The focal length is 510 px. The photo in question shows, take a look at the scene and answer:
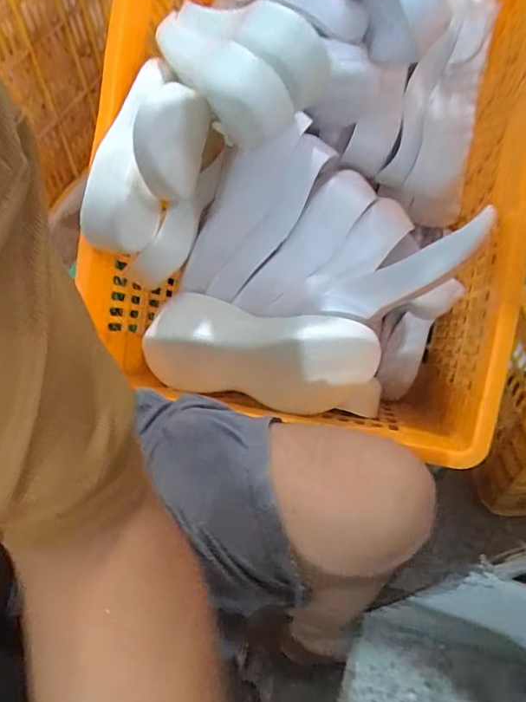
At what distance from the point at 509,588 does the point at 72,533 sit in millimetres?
277

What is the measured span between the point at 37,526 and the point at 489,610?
1.086ft

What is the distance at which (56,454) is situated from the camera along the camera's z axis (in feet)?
0.73

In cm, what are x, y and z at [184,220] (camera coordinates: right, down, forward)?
(-9.5, -15.8, 61.7)

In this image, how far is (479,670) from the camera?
1.654 ft

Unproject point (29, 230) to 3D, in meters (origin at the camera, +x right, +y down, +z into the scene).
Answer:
(-0.089, -0.046, 0.193)

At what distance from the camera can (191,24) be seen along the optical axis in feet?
1.92

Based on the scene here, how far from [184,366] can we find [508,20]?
66.1cm

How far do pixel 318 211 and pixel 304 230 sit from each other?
31 millimetres

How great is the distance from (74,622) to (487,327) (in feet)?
1.56

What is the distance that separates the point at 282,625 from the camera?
0.73 metres

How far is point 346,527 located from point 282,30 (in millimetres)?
448

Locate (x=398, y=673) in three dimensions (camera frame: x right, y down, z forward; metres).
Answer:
(0.134, 0.319, 0.504)

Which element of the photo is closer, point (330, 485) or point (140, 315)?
point (330, 485)

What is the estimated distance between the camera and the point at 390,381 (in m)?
0.83

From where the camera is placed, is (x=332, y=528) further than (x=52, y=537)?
Yes

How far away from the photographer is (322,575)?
1.218 feet

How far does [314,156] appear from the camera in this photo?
60.0 centimetres

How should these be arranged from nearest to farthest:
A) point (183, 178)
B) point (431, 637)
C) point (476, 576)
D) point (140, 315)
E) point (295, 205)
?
1. point (476, 576)
2. point (431, 637)
3. point (183, 178)
4. point (295, 205)
5. point (140, 315)

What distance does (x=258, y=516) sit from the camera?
0.35 metres

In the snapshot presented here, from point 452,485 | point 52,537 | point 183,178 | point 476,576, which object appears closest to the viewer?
point 52,537

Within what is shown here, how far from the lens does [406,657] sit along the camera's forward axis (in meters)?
0.51

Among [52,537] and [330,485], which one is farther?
[330,485]
